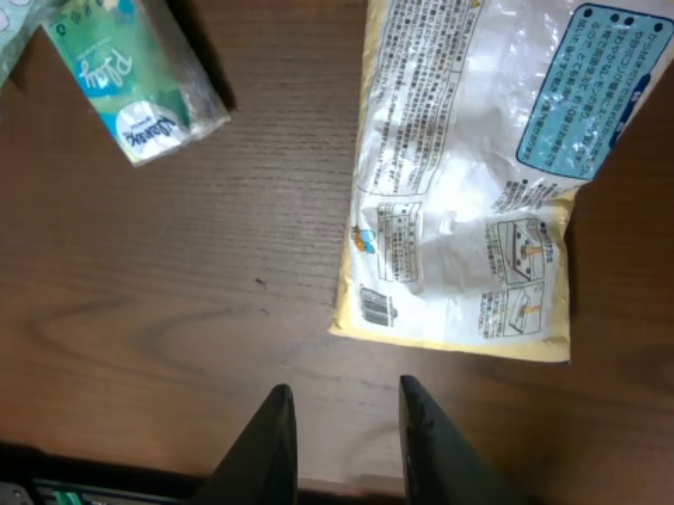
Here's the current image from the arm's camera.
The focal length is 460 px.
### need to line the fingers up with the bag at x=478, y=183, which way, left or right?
The answer is right.

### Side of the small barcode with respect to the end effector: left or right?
For the small barcode, it's right.

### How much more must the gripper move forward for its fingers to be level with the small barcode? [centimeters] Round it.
The small barcode: 13 centimeters.

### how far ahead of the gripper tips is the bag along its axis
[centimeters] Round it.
Still 11 centimeters.

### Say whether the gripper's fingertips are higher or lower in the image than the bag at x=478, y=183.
In the image, the gripper's fingertips appear lower than the bag at x=478, y=183.

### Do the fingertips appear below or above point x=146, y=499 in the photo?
In the photo, the fingertips are above point x=146, y=499.

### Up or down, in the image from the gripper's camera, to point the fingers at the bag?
The gripper should go up.

